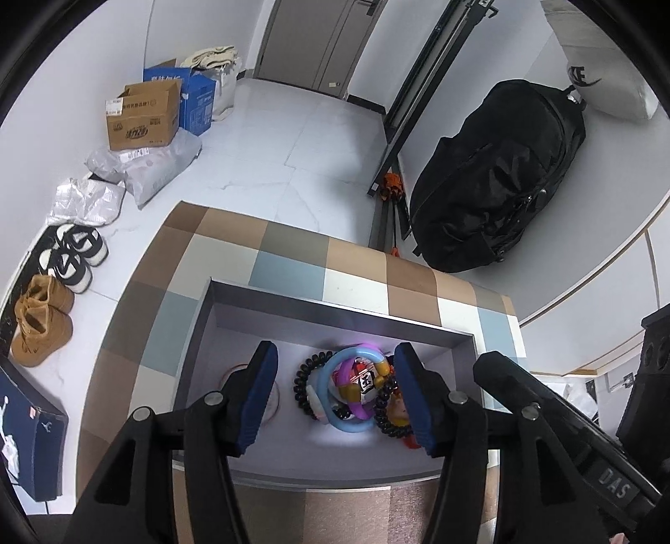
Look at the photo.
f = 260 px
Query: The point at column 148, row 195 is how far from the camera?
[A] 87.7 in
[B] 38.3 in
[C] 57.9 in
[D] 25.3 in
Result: [D]
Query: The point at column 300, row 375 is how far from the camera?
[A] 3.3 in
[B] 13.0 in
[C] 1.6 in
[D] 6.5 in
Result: [D]
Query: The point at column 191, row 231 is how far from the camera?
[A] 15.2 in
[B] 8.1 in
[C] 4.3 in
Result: [B]
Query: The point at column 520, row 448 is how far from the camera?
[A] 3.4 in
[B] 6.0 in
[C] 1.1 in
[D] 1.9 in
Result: [D]
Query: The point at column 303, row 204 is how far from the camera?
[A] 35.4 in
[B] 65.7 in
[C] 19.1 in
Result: [A]
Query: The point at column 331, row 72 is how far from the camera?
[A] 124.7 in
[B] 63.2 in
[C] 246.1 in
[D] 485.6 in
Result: [B]
